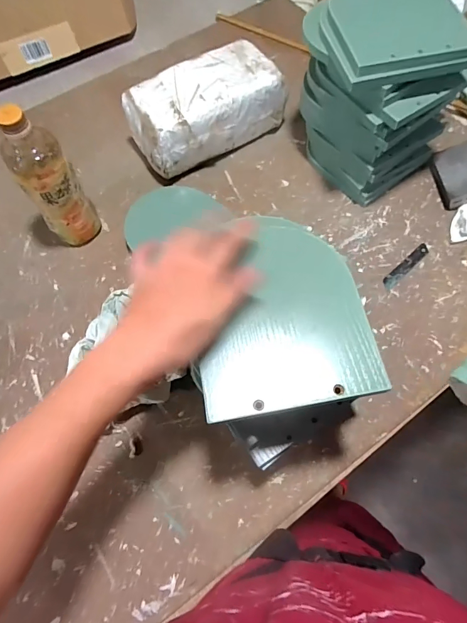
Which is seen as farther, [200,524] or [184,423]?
[184,423]

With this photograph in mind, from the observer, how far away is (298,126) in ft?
2.28

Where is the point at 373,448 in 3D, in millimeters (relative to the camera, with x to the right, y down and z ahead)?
(173, 170, 442)

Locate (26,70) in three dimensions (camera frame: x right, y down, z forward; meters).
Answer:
(-0.403, -0.466, 0.750)

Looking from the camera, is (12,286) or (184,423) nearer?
(184,423)

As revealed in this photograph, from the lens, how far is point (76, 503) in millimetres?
433

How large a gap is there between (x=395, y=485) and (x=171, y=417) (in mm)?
1140

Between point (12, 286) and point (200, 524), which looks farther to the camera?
point (12, 286)

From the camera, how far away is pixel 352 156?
1.823ft

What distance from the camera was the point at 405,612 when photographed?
0.21 meters

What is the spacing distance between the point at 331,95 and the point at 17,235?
20.44 inches

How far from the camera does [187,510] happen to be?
1.381ft

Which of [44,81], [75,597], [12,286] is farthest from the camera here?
[44,81]

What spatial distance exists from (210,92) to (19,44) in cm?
43.9

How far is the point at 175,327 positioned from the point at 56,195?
33.5 cm

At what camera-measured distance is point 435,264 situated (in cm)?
55.1

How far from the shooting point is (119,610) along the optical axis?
1.258ft

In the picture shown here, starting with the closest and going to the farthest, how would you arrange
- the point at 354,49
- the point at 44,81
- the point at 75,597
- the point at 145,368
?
1. the point at 145,368
2. the point at 75,597
3. the point at 354,49
4. the point at 44,81

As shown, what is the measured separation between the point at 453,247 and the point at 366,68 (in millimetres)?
291

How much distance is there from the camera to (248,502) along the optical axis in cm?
42.2

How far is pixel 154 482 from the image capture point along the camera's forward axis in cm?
44.0

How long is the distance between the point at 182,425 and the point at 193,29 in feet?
2.72

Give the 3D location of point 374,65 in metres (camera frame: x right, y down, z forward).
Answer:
(0.157, -0.272, 0.423)
